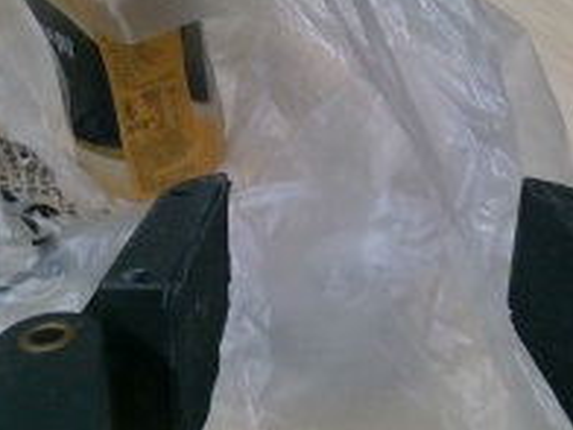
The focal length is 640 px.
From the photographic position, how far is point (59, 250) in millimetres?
216

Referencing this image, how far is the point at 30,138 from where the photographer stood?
26.2cm

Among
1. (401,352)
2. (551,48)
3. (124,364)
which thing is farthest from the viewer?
(551,48)

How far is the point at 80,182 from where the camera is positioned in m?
0.253

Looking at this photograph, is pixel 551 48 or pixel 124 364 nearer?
pixel 124 364

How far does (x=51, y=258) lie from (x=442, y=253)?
0.133 meters

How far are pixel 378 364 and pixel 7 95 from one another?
0.188m

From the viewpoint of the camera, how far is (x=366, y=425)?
211 mm

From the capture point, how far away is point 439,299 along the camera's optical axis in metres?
0.223

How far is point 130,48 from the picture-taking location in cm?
18.3

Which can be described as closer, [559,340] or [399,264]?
[559,340]

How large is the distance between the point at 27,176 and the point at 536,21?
254 millimetres

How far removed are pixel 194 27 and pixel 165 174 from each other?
6.3 centimetres

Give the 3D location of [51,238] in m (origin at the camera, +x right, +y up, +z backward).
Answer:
(-0.080, -0.008, -0.220)

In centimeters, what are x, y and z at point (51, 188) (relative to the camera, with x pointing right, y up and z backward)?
(-9.1, 1.1, -24.9)

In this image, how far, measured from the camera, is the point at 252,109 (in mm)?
249

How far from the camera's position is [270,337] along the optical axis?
8.54 inches

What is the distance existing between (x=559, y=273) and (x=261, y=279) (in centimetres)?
14.6

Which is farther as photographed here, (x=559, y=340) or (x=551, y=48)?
(x=551, y=48)

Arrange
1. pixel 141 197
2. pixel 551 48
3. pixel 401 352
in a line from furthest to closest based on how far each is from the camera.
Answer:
pixel 551 48 > pixel 141 197 > pixel 401 352

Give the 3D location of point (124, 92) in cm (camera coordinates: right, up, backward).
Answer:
(-5.1, 3.9, -20.0)

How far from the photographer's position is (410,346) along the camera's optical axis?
0.718 feet

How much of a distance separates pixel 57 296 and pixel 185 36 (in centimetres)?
9.4
